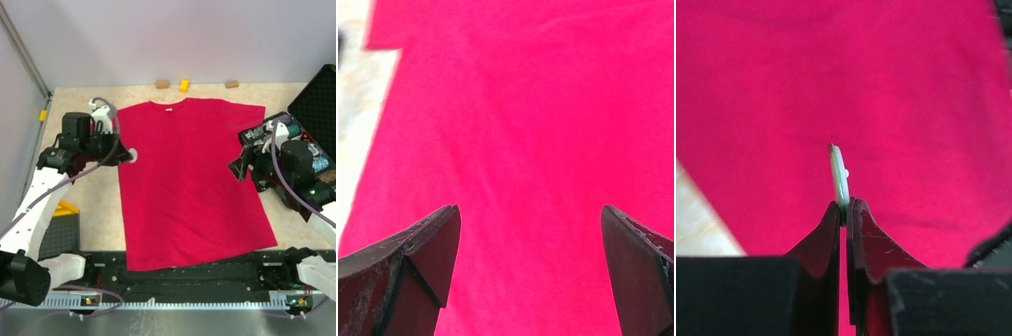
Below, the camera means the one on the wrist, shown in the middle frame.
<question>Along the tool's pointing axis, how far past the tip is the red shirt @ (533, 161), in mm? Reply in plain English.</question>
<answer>Ignoring sideways offset, the red shirt @ (533, 161) is ahead of the fingertips along the tool axis by 163 mm.</answer>
